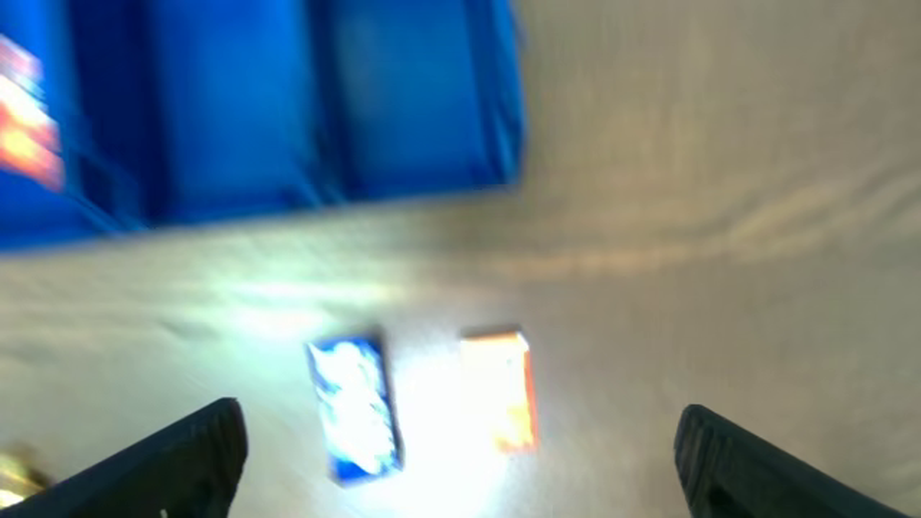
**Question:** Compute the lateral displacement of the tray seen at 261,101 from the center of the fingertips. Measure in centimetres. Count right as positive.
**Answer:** -12.3

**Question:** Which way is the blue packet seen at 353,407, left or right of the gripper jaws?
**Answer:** left

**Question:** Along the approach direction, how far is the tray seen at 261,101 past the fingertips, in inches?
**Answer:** 8.0

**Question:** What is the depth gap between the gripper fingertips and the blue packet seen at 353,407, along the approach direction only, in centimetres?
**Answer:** 12.8

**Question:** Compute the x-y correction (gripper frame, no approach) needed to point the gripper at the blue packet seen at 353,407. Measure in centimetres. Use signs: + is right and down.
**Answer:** [-6.5, 12.2]

